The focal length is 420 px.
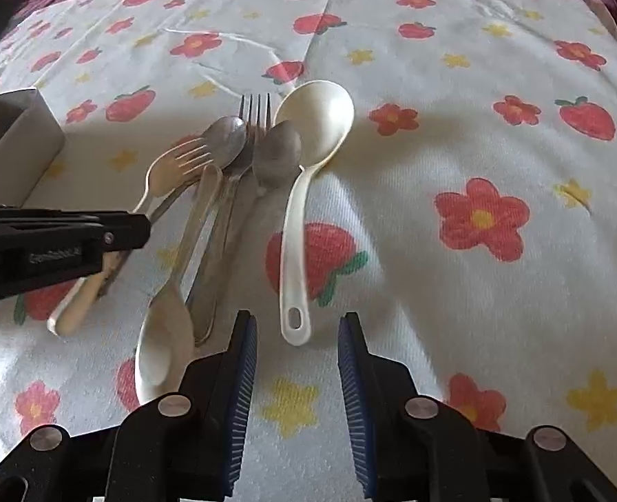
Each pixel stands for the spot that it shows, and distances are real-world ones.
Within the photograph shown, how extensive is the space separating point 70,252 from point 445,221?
0.184 metres

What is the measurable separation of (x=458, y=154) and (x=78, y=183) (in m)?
0.275

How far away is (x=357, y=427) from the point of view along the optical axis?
0.088 meters

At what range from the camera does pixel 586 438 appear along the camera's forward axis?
0.146 m

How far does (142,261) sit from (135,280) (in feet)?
0.042

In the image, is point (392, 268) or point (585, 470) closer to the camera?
point (585, 470)

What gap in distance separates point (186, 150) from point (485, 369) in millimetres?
224

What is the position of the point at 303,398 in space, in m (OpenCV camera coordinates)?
(-0.002, 0.065, 0.180)

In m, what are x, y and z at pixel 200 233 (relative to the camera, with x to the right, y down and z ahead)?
(-0.063, -0.010, 0.241)

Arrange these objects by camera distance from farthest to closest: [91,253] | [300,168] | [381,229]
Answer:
[300,168] → [381,229] → [91,253]

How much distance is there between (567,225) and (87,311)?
28.0cm

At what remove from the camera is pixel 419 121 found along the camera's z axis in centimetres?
27.5

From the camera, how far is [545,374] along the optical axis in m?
0.168

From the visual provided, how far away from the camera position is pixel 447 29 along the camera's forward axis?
349 mm

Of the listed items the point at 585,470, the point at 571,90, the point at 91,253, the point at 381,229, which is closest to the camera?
the point at 585,470

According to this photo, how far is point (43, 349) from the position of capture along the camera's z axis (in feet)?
0.684

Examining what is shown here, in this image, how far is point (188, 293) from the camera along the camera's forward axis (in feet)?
0.721

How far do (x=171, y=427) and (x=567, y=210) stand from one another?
23.6 centimetres

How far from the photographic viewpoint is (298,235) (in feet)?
0.668

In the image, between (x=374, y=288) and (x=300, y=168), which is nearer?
(x=374, y=288)

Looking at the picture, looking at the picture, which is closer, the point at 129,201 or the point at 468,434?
the point at 468,434

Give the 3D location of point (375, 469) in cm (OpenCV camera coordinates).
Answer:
(1.3, 4.1, 7.1)

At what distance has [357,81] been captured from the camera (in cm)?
31.1
